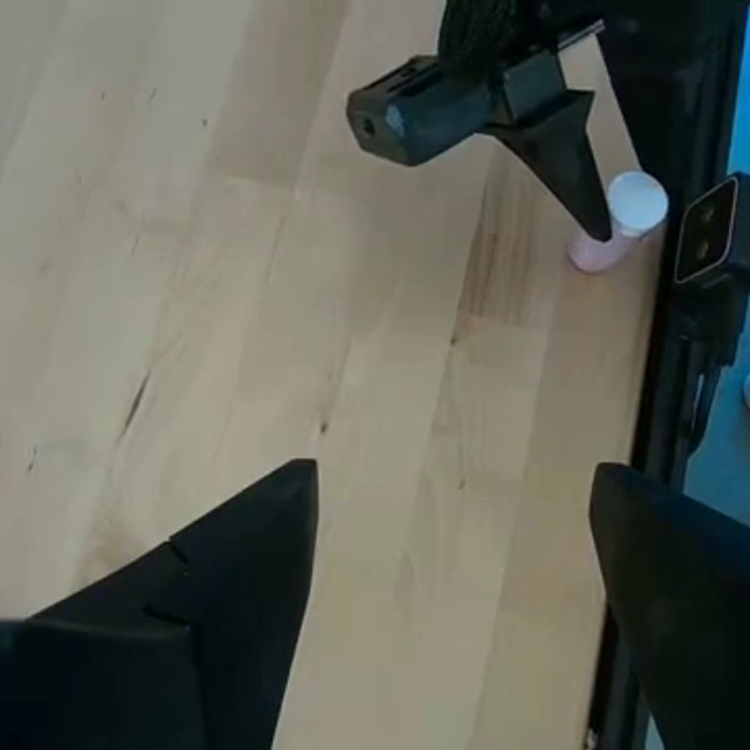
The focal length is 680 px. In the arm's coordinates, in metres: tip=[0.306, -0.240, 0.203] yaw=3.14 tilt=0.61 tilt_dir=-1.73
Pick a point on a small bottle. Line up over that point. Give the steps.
Small bottle: at (636, 196)
Where the gripper would land: (372, 535)
Offset right in the picture ≈ 0.106 m
Offset up in the picture ≈ 0.137 m
Picture right, in the arm's axes = (cos(yaw), sin(yaw)) = (cos(3.14), sin(3.14)) = (-1.000, 0.002)
Picture up, in the arm's axes = (-sin(yaw), cos(yaw)) = (-0.002, -1.000)
Move = offset right * picture right + offset up * picture up = 0.106 * (-1.000, 0.002) + 0.137 * (-0.002, -1.000) = (-0.106, -0.137) m
Target = tip + move = (0.306, -0.240) + (-0.106, -0.137) = (0.200, -0.377) m
Length of the move = sqrt((-0.106)^2 + (-0.137)^2) = 0.173 m
Lined up before moving (within 0.02 m)? 0.173 >= 0.02, so no
